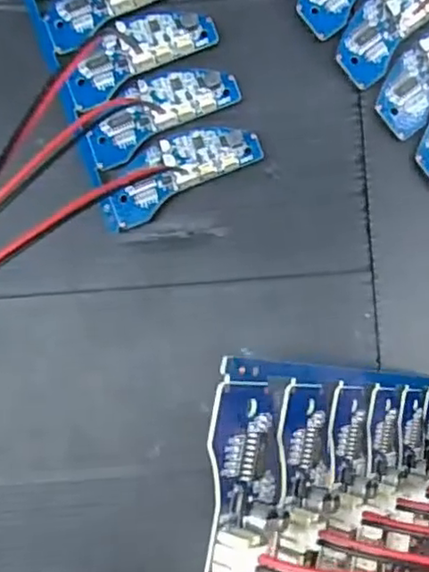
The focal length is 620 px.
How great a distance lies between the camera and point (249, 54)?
25.9 cm

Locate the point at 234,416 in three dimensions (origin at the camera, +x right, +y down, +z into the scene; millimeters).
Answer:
(4, 25, 119)

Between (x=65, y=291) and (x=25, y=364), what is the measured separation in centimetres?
3.6

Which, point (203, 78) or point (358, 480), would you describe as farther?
point (203, 78)

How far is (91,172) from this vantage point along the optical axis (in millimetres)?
262

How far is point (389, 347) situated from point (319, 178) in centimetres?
7.6

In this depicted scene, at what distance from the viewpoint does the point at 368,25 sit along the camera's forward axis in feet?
0.815

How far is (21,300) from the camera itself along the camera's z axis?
0.878 ft

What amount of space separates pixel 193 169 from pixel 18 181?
0.296 ft

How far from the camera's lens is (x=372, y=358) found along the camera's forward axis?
24.6cm

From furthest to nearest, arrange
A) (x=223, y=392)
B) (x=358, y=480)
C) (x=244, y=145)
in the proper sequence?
1. (x=244, y=145)
2. (x=358, y=480)
3. (x=223, y=392)

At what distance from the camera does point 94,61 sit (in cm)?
26.4

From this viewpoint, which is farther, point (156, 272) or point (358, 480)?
point (156, 272)

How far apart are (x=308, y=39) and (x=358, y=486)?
181 millimetres

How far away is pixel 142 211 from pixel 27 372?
0.084m

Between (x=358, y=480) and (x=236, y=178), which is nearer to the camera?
(x=358, y=480)

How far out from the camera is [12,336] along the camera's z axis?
0.270 meters

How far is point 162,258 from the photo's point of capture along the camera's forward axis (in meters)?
0.260

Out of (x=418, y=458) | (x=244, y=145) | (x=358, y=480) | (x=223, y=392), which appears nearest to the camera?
(x=223, y=392)

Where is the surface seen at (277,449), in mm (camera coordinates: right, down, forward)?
(14, 36, 134)

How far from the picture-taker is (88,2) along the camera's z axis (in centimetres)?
26.7

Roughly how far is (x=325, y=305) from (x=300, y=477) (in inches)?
4.65

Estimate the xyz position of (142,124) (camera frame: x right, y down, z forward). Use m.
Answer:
(-0.029, -0.066, 0.260)
